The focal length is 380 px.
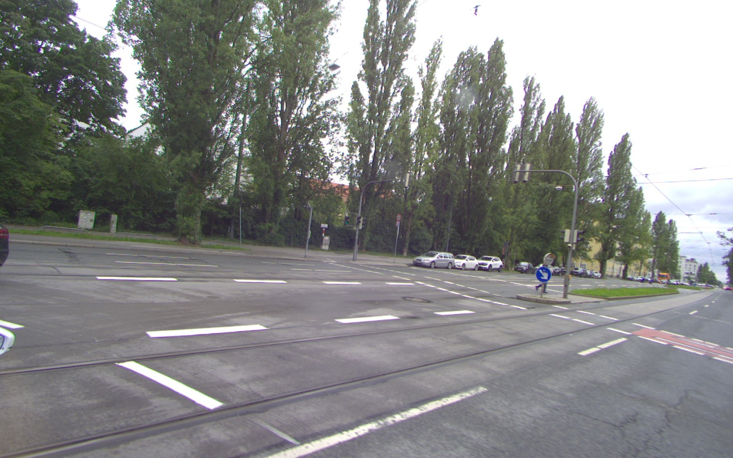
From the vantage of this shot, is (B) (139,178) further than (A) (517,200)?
No

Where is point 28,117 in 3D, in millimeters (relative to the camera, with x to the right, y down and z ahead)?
(-18873, -6488, 20918)

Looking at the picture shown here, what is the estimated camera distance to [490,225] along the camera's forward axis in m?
53.8

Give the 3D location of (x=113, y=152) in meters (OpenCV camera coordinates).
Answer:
(-15.95, -5.26, 23.57)

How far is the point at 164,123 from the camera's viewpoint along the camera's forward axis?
19.5 m

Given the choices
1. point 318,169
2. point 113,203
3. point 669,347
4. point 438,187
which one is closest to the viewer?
point 669,347

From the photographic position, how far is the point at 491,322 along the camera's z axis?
8.24 metres

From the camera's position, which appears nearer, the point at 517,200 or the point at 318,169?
the point at 318,169

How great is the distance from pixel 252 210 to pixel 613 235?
7439 centimetres

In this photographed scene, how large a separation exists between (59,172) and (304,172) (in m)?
18.6

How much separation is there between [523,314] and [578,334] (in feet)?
7.13

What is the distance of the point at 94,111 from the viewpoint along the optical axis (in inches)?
1306

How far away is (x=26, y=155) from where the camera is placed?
21.0 metres

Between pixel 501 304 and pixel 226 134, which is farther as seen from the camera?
pixel 226 134

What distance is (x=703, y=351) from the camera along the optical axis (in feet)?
27.3

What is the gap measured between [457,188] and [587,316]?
3587cm

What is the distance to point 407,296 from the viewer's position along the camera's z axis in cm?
1150

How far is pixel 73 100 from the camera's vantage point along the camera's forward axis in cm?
3088

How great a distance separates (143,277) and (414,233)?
131 feet

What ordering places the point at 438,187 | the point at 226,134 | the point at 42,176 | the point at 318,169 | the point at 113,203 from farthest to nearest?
the point at 438,187 → the point at 318,169 → the point at 113,203 → the point at 42,176 → the point at 226,134

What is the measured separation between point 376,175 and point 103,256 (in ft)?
87.0

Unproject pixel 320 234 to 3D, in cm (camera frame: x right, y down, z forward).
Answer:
(-466, -44, 3661)

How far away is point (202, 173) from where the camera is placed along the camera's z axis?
20966 millimetres
